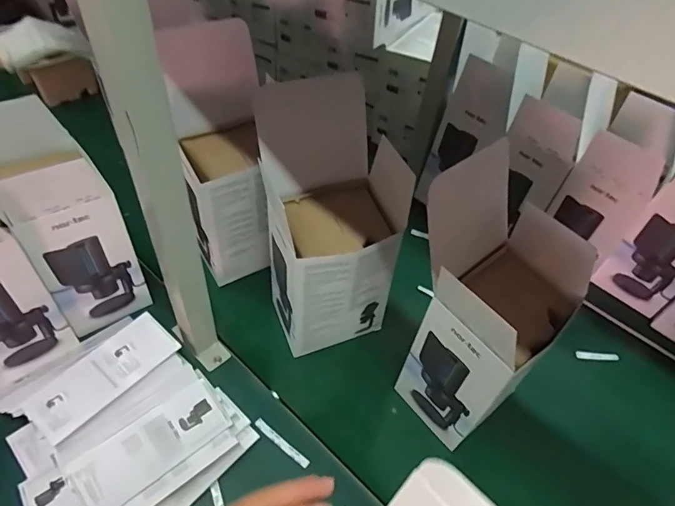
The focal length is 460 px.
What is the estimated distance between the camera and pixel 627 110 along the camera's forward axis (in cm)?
70.9

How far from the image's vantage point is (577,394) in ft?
3.248

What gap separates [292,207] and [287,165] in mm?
118

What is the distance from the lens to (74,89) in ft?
3.455

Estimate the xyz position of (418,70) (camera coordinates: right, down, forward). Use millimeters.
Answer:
(155, -350, 879)

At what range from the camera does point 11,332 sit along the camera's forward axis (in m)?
0.585

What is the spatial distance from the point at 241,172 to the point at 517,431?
85.9cm

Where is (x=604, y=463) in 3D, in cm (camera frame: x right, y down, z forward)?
(58.0, 45.9, 99.7)

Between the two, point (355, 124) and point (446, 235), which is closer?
point (446, 235)

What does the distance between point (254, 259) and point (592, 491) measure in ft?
2.960

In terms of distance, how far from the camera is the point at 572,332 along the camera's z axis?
3.087ft

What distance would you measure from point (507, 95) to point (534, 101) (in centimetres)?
4.9

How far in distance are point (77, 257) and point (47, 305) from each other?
0.244ft

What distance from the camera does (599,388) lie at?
3.193 ft

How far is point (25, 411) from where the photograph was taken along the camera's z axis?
55.8 centimetres

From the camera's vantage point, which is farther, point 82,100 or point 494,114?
point 82,100

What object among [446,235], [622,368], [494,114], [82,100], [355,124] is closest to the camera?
[446,235]

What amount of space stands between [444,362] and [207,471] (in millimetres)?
320

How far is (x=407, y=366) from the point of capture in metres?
0.626

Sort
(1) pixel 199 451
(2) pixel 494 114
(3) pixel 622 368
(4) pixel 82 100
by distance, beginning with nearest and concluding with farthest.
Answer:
(1) pixel 199 451, (2) pixel 494 114, (3) pixel 622 368, (4) pixel 82 100

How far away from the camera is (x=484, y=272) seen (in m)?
0.545

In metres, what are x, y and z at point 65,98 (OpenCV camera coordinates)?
(-0.642, -0.365, 1.084)

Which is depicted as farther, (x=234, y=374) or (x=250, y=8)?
(x=250, y=8)
